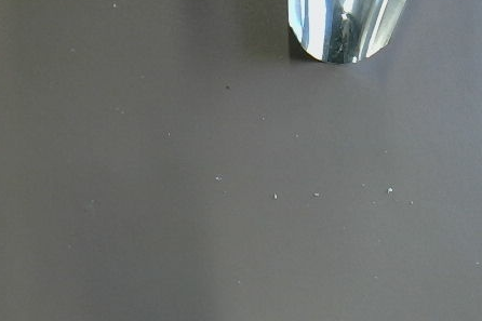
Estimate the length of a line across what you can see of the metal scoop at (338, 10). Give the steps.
True size ~ 7.3 cm
Edge pixels: (289, 10), (401, 10)
Apparent size = 401 - 289 = 112 px
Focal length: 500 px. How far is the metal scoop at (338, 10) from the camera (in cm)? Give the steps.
Depth = focal length * true size / apparent size = 500 * 7.3 / 112 = 32.6 cm
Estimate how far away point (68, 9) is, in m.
0.346
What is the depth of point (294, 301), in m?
0.351
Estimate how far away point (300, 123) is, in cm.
34.7
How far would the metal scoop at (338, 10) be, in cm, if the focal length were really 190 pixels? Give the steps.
Depth = focal length * true size / apparent size = 190 * 7.3 / 112 = 12.4 cm
